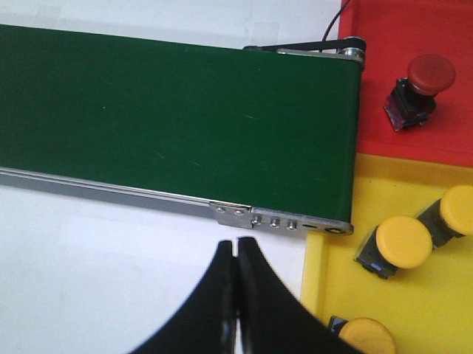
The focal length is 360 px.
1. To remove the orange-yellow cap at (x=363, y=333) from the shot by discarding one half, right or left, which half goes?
Right.
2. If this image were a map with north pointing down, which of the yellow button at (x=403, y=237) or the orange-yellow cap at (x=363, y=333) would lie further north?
The orange-yellow cap.
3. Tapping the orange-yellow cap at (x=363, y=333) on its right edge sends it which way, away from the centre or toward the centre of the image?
Toward the centre.
